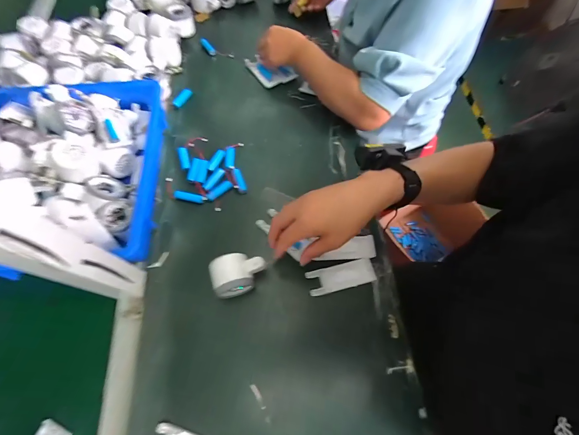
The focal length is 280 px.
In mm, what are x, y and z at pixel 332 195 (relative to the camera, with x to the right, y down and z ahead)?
(52, -26, 347)

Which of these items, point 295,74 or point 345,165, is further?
point 295,74

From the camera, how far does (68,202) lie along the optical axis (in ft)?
1.53

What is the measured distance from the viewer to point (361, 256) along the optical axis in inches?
19.00

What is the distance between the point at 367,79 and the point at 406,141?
304 millimetres

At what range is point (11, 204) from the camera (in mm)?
239

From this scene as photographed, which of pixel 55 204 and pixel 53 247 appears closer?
pixel 53 247

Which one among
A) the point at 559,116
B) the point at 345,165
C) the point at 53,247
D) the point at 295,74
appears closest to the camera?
the point at 53,247

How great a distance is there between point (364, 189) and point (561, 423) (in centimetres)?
25.4

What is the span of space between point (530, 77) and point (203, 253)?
6.248 ft

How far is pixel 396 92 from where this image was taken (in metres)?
0.50

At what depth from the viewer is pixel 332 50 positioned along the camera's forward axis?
74.3 centimetres

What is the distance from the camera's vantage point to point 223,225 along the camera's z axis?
1.711 ft

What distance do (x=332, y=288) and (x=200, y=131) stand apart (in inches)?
16.34

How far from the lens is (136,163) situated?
55.9 cm

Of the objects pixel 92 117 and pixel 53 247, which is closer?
pixel 53 247

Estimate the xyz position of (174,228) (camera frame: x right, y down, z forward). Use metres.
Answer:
(-0.201, 0.019, 0.499)

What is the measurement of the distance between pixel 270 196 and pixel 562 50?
1843mm

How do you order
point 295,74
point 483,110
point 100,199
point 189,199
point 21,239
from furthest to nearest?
1. point 483,110
2. point 295,74
3. point 189,199
4. point 100,199
5. point 21,239

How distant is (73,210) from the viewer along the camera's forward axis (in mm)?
467

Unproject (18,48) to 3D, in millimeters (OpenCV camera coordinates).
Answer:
(-622, -386, 653)

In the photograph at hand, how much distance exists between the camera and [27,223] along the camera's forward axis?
0.25 m

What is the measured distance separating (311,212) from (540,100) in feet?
5.98
